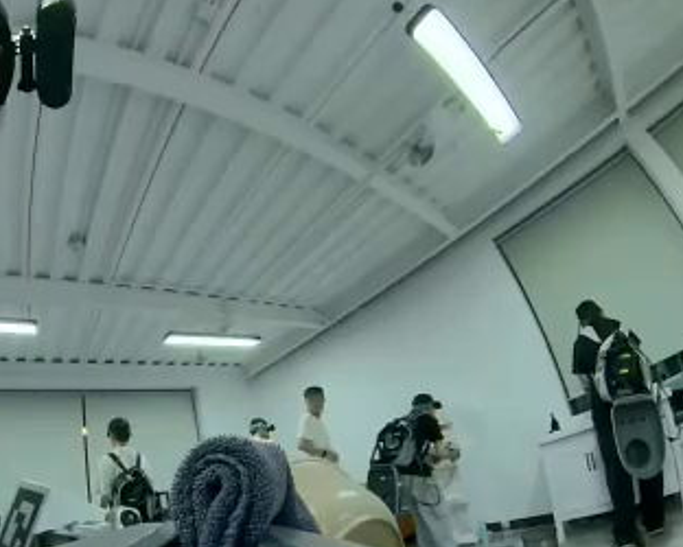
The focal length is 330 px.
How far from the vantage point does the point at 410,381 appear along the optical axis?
3.69 m

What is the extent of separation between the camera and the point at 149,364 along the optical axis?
4063mm

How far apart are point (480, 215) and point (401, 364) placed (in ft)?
5.69

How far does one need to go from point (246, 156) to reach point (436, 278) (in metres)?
2.46

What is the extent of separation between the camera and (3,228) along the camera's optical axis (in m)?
1.57

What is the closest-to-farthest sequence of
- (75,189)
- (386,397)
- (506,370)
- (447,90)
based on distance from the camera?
(75,189)
(447,90)
(506,370)
(386,397)

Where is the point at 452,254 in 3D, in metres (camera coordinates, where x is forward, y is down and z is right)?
(3.798, -0.216, 1.180)

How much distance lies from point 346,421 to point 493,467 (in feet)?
5.91

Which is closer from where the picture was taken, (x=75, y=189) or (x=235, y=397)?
(x=75, y=189)

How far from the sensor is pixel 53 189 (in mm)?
1627

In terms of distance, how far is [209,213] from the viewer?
243.0 centimetres

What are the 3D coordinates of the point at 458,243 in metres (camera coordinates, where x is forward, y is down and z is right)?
(3.779, -0.331, 1.243)

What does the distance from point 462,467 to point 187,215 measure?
11.260 ft

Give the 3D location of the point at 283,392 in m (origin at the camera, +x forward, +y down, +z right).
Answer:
(4.756, 1.781, -0.806)

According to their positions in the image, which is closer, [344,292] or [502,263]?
[502,263]

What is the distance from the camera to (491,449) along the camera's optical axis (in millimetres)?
2989

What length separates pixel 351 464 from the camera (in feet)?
12.48

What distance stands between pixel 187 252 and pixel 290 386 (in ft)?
9.31

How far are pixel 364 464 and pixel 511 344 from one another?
212.3 centimetres

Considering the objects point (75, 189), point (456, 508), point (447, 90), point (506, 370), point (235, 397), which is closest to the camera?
point (75, 189)

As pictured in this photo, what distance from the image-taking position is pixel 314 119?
216.5 cm

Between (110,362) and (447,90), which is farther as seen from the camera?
(110,362)

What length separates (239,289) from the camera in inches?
134.52
